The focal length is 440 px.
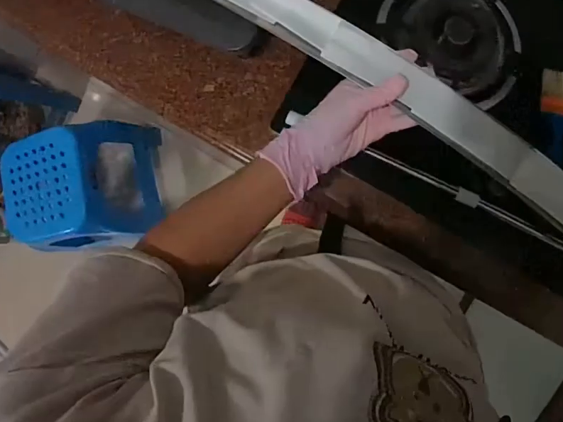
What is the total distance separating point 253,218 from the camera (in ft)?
1.435

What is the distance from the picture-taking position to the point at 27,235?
1037mm

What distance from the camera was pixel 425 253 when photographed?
639 mm

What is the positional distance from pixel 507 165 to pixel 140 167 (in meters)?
1.083

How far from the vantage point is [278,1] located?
0.486 meters

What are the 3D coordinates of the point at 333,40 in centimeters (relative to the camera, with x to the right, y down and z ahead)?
(6.3, -19.6, 47.7)

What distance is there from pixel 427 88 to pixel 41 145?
94.7cm

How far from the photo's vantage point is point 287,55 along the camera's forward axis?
609 millimetres

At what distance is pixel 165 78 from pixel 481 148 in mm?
470

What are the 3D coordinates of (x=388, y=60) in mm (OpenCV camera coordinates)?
(126, -171, 473)

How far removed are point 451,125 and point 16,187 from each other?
1047 mm

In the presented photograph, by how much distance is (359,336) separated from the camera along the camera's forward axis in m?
0.268

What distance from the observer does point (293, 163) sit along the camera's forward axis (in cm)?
45.6

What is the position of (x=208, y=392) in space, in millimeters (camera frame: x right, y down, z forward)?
(-35, 93, 206)

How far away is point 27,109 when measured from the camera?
1.370 metres

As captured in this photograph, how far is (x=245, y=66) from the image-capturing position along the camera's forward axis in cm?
62.0
